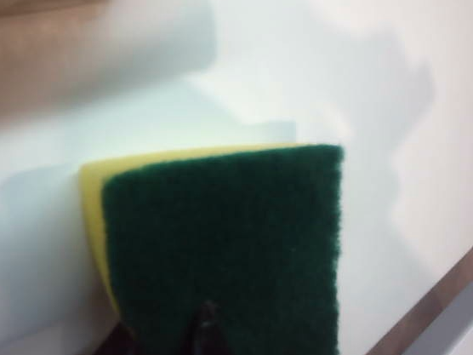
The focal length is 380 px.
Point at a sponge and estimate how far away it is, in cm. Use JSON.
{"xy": [226, 226], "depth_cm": 9.8}
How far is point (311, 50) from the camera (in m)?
0.142
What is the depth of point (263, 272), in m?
0.105
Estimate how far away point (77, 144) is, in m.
0.099
